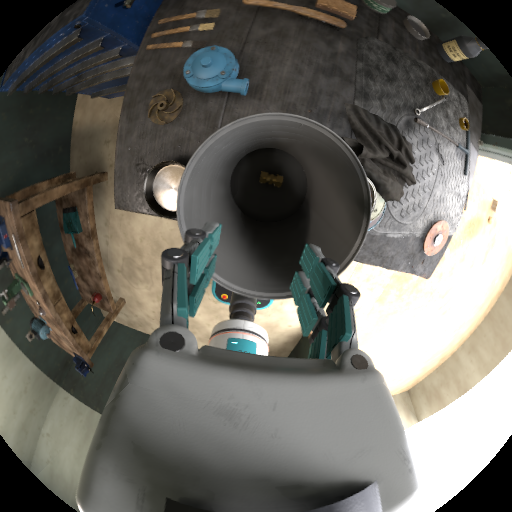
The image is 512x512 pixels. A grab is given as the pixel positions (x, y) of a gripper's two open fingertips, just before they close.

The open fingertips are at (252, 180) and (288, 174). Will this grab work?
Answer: Yes

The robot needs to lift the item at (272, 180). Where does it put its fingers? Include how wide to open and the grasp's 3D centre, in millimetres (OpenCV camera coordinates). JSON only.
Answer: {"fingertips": [[258, 174], [283, 182]], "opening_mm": 65, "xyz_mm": [36, -186, 426]}

